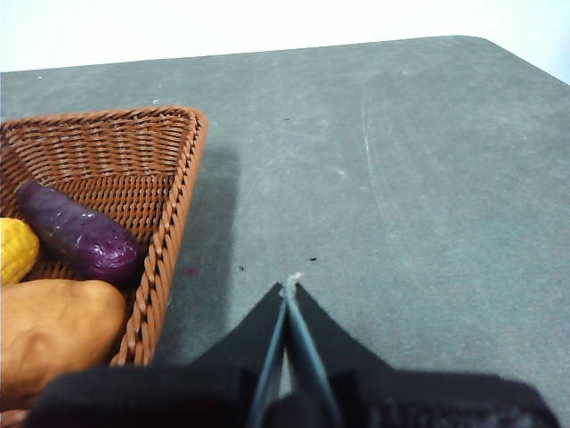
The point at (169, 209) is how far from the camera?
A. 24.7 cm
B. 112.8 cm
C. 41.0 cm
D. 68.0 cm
A.
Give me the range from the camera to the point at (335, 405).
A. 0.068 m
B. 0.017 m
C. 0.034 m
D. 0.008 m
A.
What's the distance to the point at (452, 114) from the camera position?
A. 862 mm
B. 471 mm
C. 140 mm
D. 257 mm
B.
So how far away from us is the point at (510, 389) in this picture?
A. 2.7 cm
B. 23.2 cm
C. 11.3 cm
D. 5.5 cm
D.
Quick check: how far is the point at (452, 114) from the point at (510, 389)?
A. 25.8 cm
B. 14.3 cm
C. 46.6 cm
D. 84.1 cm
C.
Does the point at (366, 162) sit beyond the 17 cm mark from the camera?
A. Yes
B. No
A.
